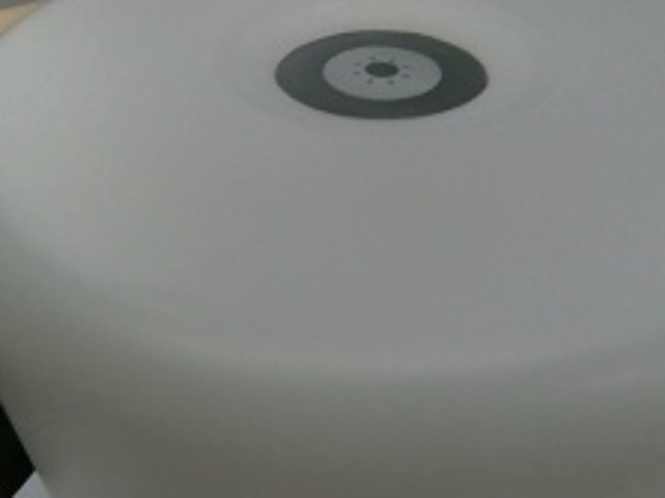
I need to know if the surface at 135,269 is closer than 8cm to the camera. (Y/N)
Y.

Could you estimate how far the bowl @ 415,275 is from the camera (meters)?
I'd estimate 0.055m.

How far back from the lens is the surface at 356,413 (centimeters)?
About 5.0cm.

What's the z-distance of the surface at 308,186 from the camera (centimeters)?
About 6.2cm from the camera.

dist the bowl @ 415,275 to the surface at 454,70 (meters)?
It's about 0.031m.

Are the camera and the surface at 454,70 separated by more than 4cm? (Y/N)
Y.

